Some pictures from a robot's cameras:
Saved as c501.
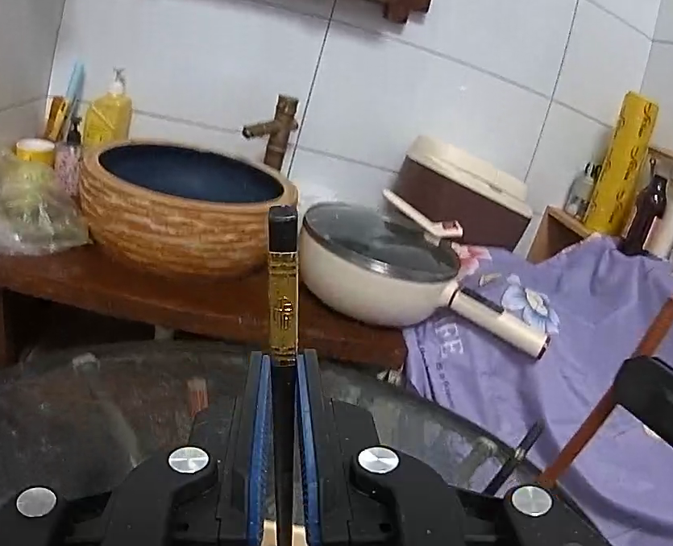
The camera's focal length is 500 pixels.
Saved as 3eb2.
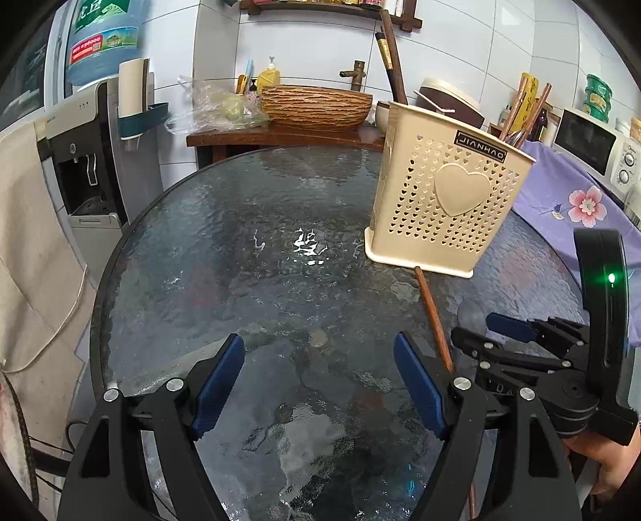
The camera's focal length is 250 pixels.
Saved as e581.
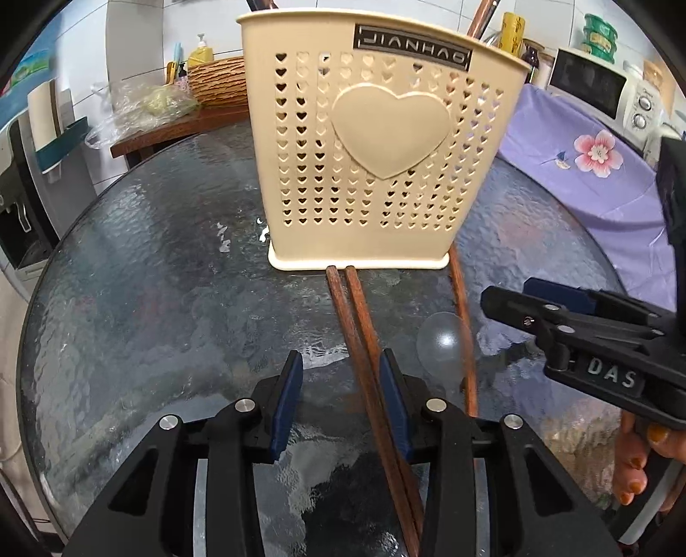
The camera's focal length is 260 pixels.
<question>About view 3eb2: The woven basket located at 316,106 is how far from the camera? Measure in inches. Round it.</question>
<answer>Estimated at 23 in.</answer>
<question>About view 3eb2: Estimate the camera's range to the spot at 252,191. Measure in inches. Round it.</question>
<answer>Approximately 13 in.</answer>
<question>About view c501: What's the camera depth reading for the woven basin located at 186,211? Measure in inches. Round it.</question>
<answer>Maybe 26 in.</answer>
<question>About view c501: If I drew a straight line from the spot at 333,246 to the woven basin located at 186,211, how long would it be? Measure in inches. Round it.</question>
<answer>I get 9 in.</answer>
